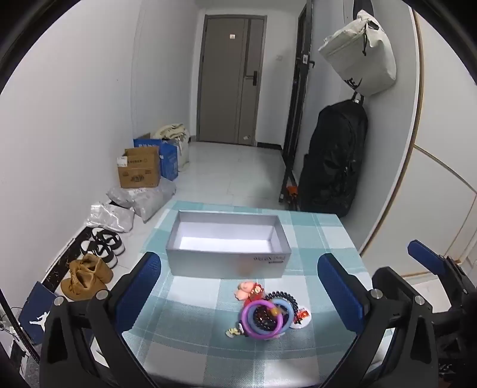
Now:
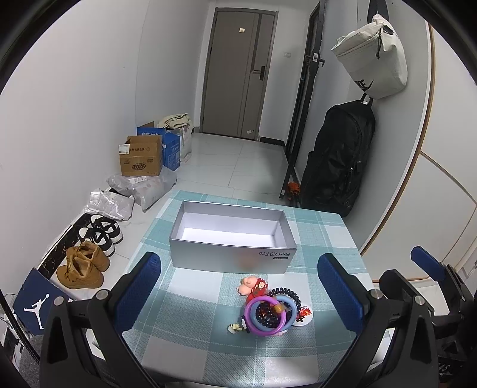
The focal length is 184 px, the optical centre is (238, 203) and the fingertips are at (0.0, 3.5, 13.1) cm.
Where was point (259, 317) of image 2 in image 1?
[257, 321]
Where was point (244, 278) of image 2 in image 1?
[240, 283]
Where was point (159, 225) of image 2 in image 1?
[157, 235]
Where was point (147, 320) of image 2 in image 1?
[148, 327]
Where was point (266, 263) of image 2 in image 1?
[262, 267]
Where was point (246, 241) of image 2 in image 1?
[242, 246]
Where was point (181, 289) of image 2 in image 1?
[180, 296]
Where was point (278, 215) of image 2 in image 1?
[273, 220]
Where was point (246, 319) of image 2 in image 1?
[243, 323]
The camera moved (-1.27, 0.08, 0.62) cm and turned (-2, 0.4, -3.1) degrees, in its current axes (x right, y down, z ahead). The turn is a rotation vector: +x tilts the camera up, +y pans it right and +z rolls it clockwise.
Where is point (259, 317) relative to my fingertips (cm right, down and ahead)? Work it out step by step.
In image 1: (257, 321)
Lens distortion: too large to triangulate
Depth ~ 20.8 cm
Right of the camera ~ 2.9 cm
Down from the camera ~ 15.0 cm
Offset = (right, down, depth) - fingertips = (2.9, 15.0, 20.8) - (0.0, 3.5, 13.1) = (2.9, 11.5, 7.7) cm
Is that point where the fingertips would close? no
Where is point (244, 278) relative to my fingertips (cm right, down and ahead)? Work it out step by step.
In image 1: (240, 283)
Lens distortion: small
Without the rotation = (240, 283) rotated by (2, -0.4, 3.1) degrees = (235, 275)
Parallax in x = 235 - 244 = -9 px, too small to triangulate
Depth ~ 25.4 cm
Right of the camera ~ 0.9 cm
Down from the camera ~ 10.9 cm
Offset = (right, down, depth) - fingertips = (0.9, 10.9, 25.4) - (0.0, 3.5, 13.1) = (0.9, 7.4, 12.3) cm
Is that point where the fingertips would close? no
